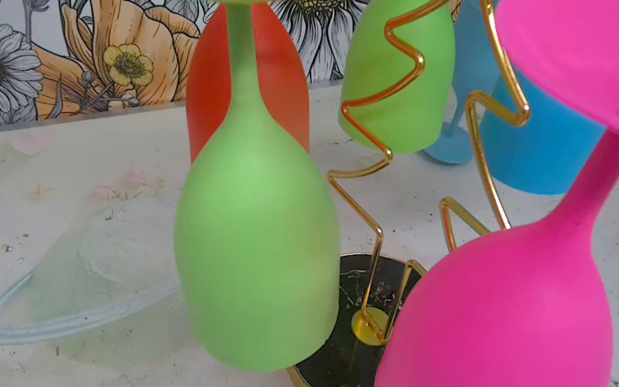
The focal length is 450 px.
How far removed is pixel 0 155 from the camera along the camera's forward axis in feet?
1.767

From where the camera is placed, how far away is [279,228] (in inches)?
6.87

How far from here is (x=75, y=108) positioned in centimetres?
63.1

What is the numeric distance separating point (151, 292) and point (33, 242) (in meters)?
0.140

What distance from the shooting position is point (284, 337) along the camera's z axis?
20.3cm

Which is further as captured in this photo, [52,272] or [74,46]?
[74,46]

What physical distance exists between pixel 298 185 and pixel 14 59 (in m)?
0.555

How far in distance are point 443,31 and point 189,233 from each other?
8.83 inches

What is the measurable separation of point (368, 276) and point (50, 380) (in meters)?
0.279

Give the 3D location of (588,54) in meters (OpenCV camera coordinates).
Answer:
(0.060, -0.028, 0.101)

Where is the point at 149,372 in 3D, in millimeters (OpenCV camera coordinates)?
(-133, 139, 358)

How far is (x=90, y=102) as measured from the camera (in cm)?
63.3

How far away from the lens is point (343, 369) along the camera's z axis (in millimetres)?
345

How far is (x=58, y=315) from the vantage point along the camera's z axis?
0.391 meters

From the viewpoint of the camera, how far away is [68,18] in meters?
0.566

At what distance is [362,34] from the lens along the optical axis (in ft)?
1.065

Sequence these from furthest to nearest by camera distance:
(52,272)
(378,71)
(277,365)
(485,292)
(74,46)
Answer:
(74,46) > (52,272) > (378,71) > (277,365) > (485,292)

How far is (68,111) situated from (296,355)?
0.559 m

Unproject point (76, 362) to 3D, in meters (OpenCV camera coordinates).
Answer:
(-0.194, 0.132, 0.361)

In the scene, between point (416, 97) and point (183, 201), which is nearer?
point (183, 201)

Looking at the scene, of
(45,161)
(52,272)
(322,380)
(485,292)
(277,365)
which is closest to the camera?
(485,292)

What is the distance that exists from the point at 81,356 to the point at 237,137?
29.4 cm
